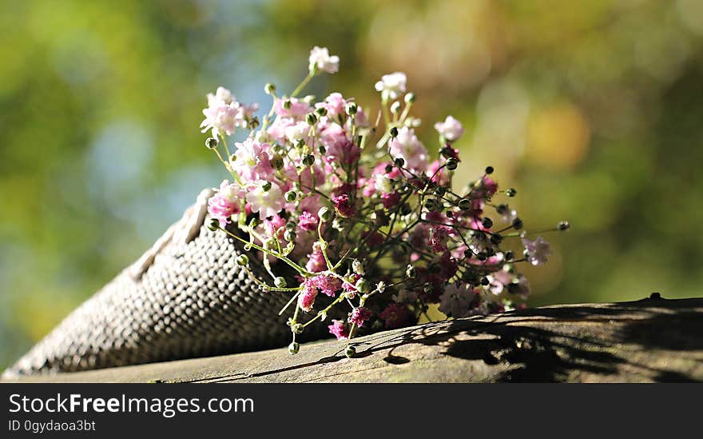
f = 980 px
The white flower near (225, 113) — how wide is it in reality? Report lengths in centimeters. Number only.

1.3

What's the distance to the white flower near (225, 113) from the camera position? Report lengths in centimeters. Number only.

21.8

Tell me the width of the bouquet of flowers in the real world. Report lengths in centimeters. Number only.

8.4

Find the depth of the bouquet of flowers. Report lengths in centimeters. Number only.

22.7

